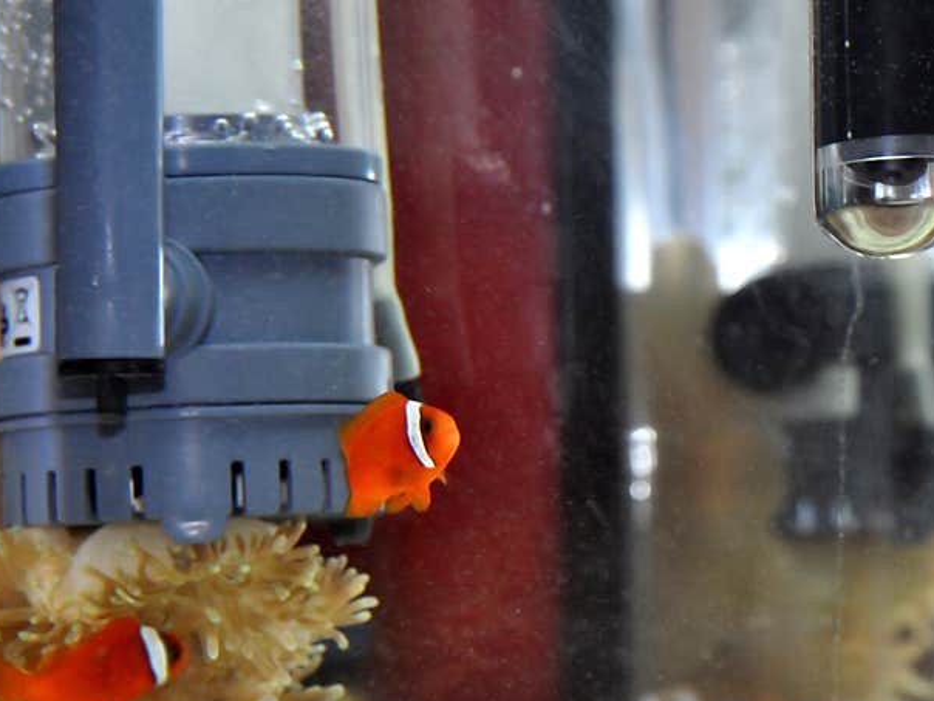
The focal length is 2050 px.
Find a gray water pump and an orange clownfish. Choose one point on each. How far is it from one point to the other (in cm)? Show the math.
Gray water pump: at (221, 344), depth ~ 47.7 cm
Orange clownfish: at (92, 673), depth ~ 49.7 cm
Gap across the image ~ 8.5 cm
Depth gap = 49.7 - 47.7 = 2.0 cm
Distance = sqrt(gap across the image**2 + depth gap**2) = sqrt(8.5**2 + 2.0**2) = 8.7 cm
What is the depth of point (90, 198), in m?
0.46
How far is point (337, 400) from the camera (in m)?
0.48
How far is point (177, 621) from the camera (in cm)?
51.3
